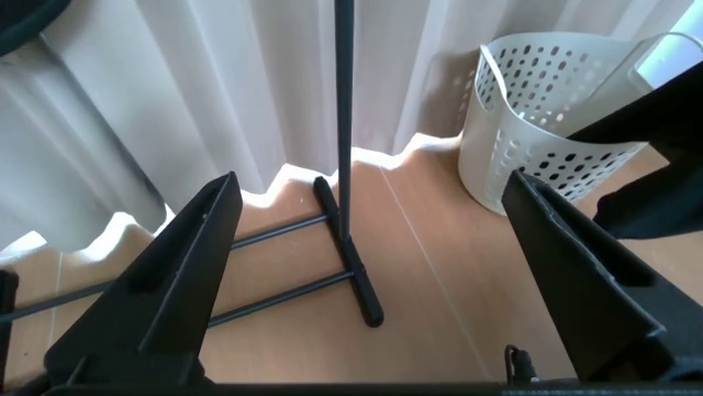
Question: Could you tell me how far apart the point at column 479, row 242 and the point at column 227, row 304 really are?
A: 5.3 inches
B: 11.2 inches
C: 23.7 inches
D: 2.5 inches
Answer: C

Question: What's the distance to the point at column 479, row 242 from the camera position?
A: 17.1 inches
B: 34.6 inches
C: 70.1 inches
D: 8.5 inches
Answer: B

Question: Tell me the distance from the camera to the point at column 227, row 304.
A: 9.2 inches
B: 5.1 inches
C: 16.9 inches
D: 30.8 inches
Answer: D

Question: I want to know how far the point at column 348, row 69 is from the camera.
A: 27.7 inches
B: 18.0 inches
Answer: B

